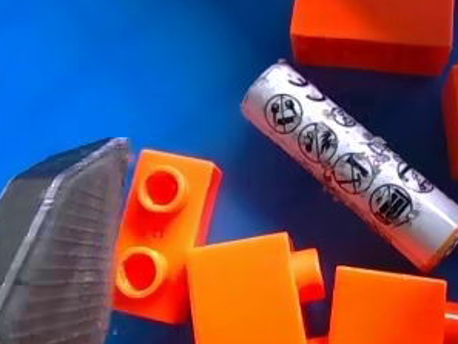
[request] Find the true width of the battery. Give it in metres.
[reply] Around 0.014 meters across.
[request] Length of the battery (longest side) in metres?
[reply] Somewhere around 0.048 meters.
